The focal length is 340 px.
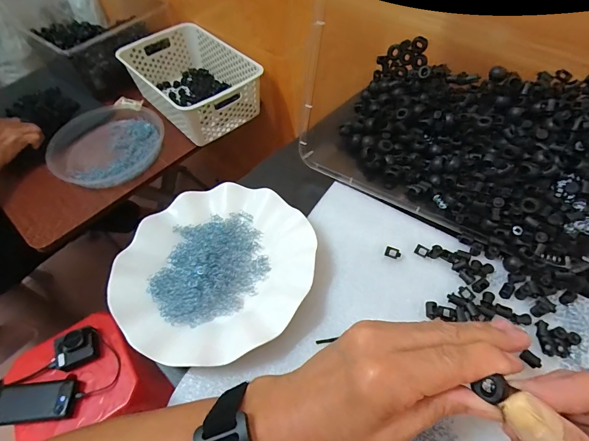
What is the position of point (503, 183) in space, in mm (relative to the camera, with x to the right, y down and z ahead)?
(196, -35, 320)

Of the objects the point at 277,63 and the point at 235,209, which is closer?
the point at 235,209

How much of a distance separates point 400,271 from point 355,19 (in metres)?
0.416

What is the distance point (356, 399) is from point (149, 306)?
20.8cm

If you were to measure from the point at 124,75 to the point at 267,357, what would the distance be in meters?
0.868

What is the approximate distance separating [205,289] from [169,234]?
0.265 feet

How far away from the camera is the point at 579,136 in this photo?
1.035 feet

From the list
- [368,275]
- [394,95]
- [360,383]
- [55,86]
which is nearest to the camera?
[360,383]

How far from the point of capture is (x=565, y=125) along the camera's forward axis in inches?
12.81

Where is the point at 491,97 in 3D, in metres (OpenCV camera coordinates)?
(0.217, -0.136, 0.375)

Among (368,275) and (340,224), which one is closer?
(368,275)

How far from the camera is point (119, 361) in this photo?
0.752 metres

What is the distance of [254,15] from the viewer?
2.231 ft

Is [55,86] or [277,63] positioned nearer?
[277,63]

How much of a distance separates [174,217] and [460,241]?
0.956ft

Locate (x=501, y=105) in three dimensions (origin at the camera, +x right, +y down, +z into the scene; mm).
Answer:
(218, -121, 359)

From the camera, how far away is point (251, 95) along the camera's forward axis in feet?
2.433

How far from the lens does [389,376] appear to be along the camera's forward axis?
172 mm

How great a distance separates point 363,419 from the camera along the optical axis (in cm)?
17.5

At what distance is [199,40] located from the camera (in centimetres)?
85.9

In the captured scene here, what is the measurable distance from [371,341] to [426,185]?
0.226 metres

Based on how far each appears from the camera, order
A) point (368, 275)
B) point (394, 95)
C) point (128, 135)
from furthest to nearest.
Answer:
1. point (128, 135)
2. point (394, 95)
3. point (368, 275)

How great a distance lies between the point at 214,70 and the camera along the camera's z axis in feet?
2.866
